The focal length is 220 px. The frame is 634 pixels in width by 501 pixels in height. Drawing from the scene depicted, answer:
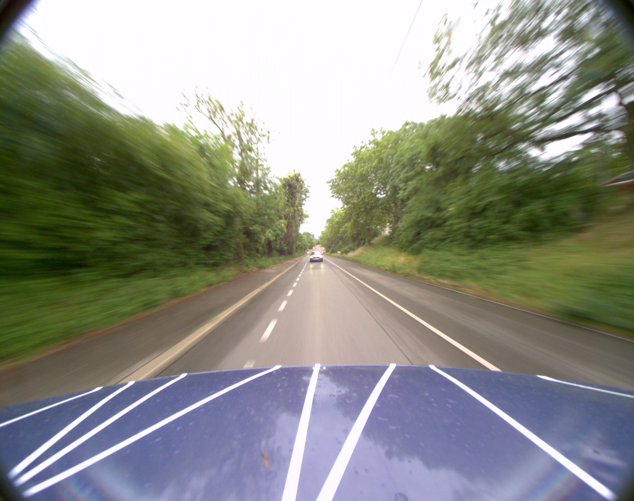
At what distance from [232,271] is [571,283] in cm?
1345

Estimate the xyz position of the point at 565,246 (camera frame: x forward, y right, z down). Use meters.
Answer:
(7.76, 8.63, -0.22)

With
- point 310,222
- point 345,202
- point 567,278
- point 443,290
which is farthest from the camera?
point 310,222

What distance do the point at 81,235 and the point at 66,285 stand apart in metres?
1.09

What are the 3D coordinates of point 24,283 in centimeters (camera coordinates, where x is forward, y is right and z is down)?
(387, -511, 52)

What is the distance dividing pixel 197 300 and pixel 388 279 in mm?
10242

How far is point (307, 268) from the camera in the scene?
65.2 feet

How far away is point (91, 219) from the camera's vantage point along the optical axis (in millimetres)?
4299

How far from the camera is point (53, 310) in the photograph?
3.75m

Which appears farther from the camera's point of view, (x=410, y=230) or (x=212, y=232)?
(x=410, y=230)

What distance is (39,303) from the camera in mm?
3951

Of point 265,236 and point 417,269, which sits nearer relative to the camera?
point 417,269

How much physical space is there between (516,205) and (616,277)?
6.00 meters

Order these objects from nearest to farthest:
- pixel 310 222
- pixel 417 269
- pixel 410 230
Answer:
pixel 417 269 < pixel 410 230 < pixel 310 222

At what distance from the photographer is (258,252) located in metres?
19.9

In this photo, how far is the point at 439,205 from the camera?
1456cm

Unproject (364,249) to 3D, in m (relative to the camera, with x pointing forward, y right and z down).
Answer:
(34.58, 7.25, -0.53)

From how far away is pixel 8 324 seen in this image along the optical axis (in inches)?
127

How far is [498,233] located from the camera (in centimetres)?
931

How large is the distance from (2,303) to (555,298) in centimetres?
1090

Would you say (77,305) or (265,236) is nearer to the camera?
(77,305)

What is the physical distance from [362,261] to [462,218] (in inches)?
673

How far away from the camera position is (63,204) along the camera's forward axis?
3.90m
